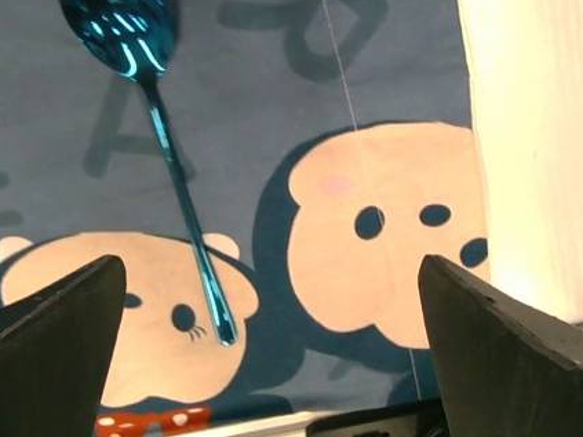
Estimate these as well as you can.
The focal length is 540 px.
[request] need to line the fingers up with the spoon, which way, left or right?
[reply] Confirmed: left.
[request] If the gripper moves 15 centimetres in the direction it points, is it still short of the spoon, or not?
[reply] no
